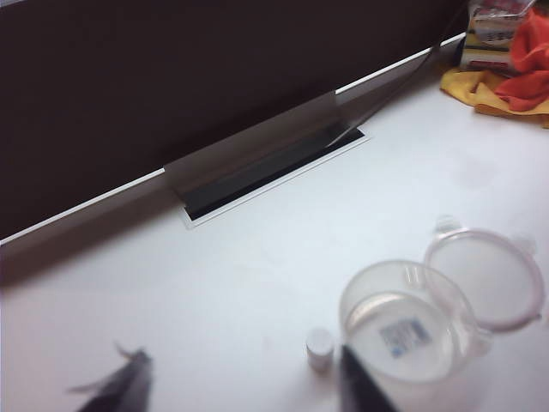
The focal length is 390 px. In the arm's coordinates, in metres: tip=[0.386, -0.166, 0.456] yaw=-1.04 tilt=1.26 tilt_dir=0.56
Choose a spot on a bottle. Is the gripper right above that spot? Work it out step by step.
Bottle: at (320, 348)
Where the gripper would land: below the image
Offset right in the image ~ 0.019 m
Offset up in the image ~ 0.153 m
Image right, in the arm's axes = (cos(yaw), sin(yaw)) = (cos(-1.04), sin(-1.04)) = (0.506, -0.862)
Image up, in the arm's axes = (-sin(yaw), cos(yaw)) = (0.862, 0.506)
Move = offset right * image right + offset up * image up = 0.019 * (0.506, -0.862) + 0.153 * (0.862, 0.506) = (0.142, 0.061) m
Goal = tip + move = (0.386, -0.166) + (0.142, 0.061) = (0.528, -0.105) m
Length of the move = sqrt(0.142**2 + 0.061**2) = 0.155 m
Lined up (within 0.02 m)? 0.155 >= 0.02, so no
